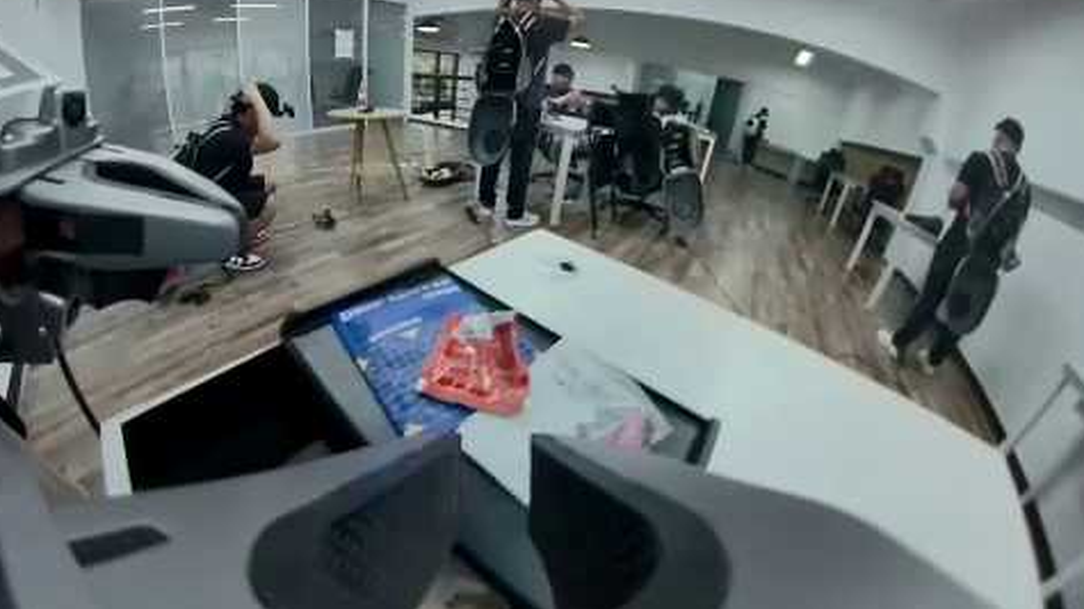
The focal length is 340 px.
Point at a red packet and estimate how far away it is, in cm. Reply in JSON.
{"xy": [478, 361], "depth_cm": 19.1}
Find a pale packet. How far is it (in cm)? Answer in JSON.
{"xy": [592, 402], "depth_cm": 17.3}
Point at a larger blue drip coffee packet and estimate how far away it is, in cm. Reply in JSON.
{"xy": [384, 338], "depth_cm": 20.2}
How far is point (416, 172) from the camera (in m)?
3.358
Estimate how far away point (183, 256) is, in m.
0.123
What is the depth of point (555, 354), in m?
0.199
